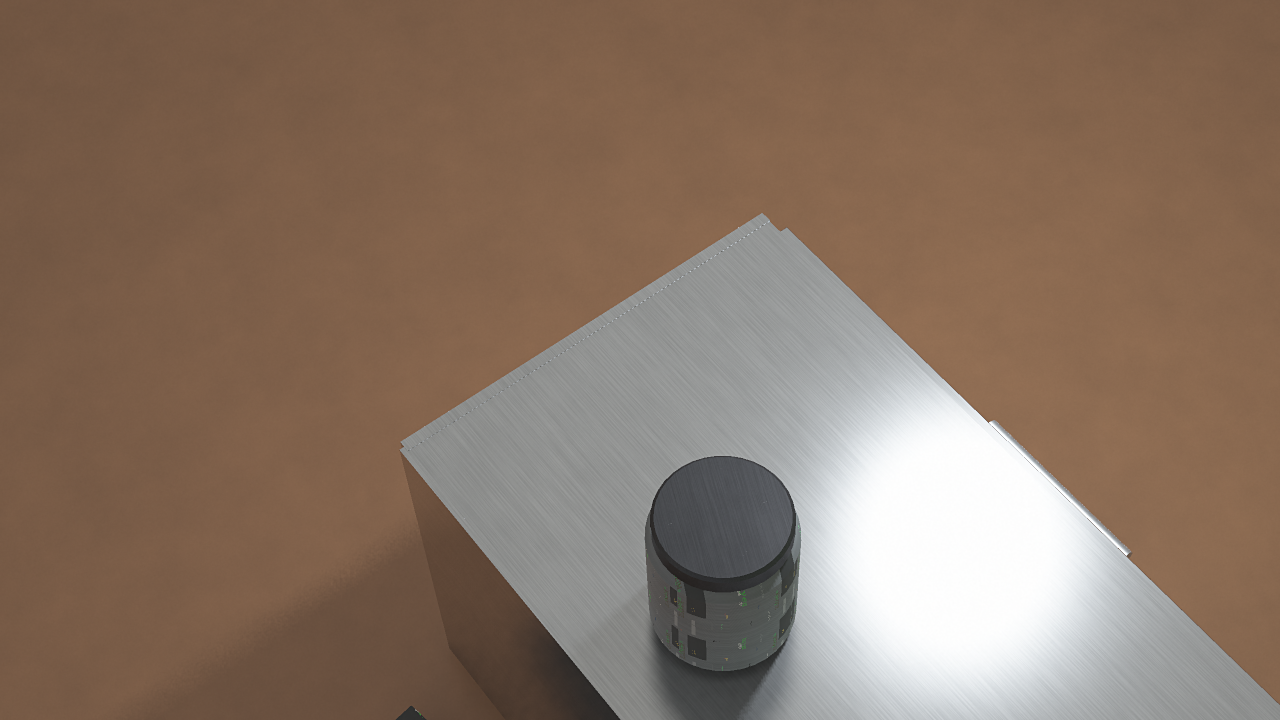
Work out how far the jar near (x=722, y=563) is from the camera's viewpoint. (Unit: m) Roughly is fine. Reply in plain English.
1.1 m from the camera.
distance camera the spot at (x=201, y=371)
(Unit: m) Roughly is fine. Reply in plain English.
Estimated at 1.6 m.
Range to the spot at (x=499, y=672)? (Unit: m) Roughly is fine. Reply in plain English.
About 1.4 m from the camera.
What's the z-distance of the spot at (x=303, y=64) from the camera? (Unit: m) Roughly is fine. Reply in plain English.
Roughly 1.8 m from the viewpoint.
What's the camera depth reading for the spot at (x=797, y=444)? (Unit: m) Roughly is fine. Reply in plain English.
It's roughly 1.3 m from the lens.
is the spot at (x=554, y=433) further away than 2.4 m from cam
no
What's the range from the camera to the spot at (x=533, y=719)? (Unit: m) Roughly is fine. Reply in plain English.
1.4 m.
